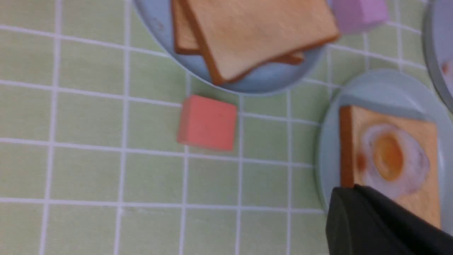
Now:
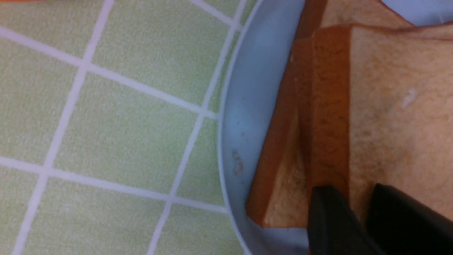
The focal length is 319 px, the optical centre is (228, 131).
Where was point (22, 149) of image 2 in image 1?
[48, 29]
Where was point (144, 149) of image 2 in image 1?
[108, 26]
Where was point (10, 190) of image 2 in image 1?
[47, 49]
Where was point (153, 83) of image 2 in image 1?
out of view
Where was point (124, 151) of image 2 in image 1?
[98, 27]
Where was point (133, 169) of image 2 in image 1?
[105, 37]
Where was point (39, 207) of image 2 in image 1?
[62, 57]
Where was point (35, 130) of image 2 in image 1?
[52, 20]
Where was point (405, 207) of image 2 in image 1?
on the gripper
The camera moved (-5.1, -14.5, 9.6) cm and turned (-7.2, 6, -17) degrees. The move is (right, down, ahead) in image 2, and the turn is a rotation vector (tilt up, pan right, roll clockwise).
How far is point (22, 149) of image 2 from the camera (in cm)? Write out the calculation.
Same point in image 1: (48, 29)
Lens distortion: small
With the camera's turn undone = (48, 29) rotated by (7.2, -6, 17) degrees = (38, -86)
Parallax in y = -86 - 149 = -235 px
Pixels from centre = -86 - 131 = -217 px
Depth = (focal length * move down - pixels from centre * move ahead) / parallax = (319 * (-14.5) - (-217) * 9.6) / (-235) = (-4625.5 - (-2083.2)) / (-235) = -2542.3 / (-235) = 10.8 cm
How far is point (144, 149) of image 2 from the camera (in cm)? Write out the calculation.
Same point in image 1: (108, 26)
Lens distortion: small
With the camera's turn undone = (108, 26) rotated by (7.2, -6, 17) degrees = (107, -66)
Parallax in y = -66 - 149 = -215 px
Pixels from centre = -66 - 131 = -197 px
Depth = (focal length * move down - pixels from centre * move ahead) / parallax = (319 * (-14.5) - (-197) * 9.6) / (-215) = (-4625.5 - (-1891.2)) / (-215) = -2734.3 / (-215) = 12.7 cm
